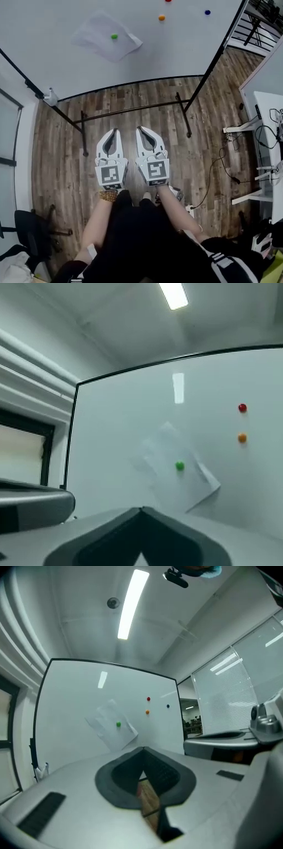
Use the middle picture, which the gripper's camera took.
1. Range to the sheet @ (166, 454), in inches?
21.9 in.
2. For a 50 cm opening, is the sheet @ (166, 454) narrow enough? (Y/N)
Y.
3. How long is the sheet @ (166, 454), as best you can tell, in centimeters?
29.9 cm.
